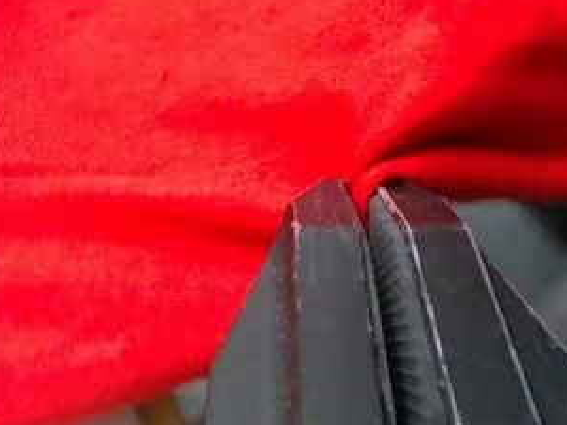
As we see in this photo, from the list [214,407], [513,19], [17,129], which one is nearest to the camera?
[214,407]

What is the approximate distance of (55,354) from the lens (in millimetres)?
101

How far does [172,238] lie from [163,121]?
0.025 m

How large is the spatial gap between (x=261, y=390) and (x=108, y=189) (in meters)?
0.059

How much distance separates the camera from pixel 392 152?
0.300 ft

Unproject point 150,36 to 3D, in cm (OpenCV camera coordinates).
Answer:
(-2.6, -3.4, 14.0)

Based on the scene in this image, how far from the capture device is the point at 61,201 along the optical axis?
0.376 feet

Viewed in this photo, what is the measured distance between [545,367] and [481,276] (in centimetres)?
1.1

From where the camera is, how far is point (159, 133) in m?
0.120

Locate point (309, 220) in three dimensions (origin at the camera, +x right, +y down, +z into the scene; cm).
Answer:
(0.3, 0.1, 7.8)

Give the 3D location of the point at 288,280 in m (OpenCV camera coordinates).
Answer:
(0.000, 0.006, 0.071)

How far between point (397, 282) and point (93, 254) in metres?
0.052

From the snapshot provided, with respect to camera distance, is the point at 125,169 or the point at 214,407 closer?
the point at 214,407

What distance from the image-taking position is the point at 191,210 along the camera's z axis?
0.106m

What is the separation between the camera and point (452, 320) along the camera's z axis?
0.223 ft

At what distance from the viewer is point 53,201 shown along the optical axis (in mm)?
115

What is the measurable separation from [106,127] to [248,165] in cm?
3.0

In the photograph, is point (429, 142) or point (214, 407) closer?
point (214, 407)

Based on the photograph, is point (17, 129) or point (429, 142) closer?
point (429, 142)

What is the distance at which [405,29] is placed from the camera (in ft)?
0.345

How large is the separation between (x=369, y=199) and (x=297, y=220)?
1.1 centimetres

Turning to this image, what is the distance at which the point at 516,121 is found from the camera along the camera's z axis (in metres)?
0.094

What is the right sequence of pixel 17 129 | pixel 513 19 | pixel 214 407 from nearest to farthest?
pixel 214 407
pixel 513 19
pixel 17 129
